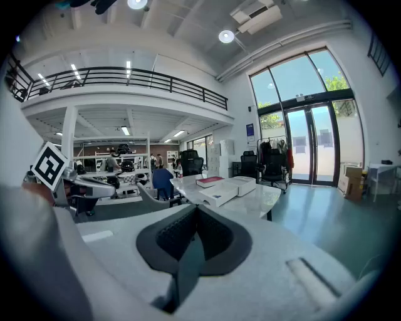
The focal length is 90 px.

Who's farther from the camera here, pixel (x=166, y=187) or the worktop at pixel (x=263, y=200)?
pixel (x=166, y=187)
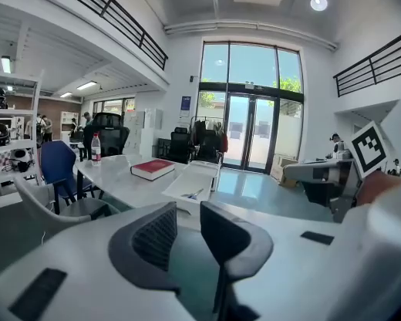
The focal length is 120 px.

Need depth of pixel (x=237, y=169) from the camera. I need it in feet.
12.4 feet
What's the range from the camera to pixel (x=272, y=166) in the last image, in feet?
11.5 feet
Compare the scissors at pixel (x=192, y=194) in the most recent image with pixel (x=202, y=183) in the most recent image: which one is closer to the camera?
the scissors at pixel (x=192, y=194) in the most recent image
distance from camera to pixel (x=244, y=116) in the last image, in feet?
11.3 feet
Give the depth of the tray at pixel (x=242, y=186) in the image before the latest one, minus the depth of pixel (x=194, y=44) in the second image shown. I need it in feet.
-7.5 feet
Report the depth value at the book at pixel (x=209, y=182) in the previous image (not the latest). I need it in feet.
2.9 feet
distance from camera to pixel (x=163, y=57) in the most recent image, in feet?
9.7 feet
